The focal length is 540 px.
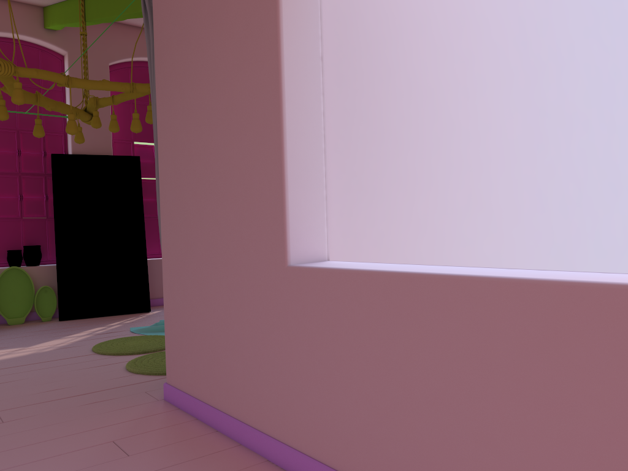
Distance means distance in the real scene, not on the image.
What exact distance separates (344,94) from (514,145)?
1.51 m

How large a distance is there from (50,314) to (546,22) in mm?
6492

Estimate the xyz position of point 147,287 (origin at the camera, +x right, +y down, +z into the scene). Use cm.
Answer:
(-230, 63, 753)

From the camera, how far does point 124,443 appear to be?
2.83m

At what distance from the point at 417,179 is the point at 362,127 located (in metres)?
0.48

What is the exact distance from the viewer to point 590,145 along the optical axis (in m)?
4.30

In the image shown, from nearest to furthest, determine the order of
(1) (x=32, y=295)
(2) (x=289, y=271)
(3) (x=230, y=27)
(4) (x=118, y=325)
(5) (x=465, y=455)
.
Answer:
1. (5) (x=465, y=455)
2. (2) (x=289, y=271)
3. (3) (x=230, y=27)
4. (4) (x=118, y=325)
5. (1) (x=32, y=295)

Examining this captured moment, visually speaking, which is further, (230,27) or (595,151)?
(595,151)

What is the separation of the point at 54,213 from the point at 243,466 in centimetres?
575

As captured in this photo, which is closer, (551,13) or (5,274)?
(551,13)

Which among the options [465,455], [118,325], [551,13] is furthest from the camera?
[118,325]

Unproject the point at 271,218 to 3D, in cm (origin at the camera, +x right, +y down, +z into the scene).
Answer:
(-20, -11, 249)

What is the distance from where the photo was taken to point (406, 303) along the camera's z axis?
1.86 meters

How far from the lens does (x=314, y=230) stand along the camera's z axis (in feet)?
8.22

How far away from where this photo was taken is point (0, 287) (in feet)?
22.4

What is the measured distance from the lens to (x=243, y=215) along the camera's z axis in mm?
2688

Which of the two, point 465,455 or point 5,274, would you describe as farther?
point 5,274

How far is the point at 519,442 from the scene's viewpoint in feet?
5.05

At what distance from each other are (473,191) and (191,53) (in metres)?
1.87

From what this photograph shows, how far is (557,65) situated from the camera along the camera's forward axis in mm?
3984

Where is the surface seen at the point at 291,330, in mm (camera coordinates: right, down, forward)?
(-102, 394, 2405)

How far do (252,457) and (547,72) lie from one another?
3.27 meters

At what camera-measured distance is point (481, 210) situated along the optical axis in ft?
11.2
